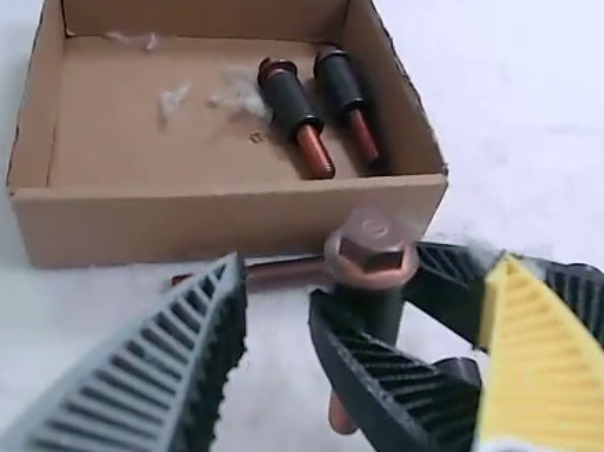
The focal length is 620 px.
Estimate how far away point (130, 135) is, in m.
0.302
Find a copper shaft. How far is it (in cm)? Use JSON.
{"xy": [366, 144], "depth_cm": 29.9}
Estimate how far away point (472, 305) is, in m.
0.151
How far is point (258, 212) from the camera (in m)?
0.244
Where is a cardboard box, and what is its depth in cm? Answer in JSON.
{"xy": [206, 171], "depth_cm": 29.0}
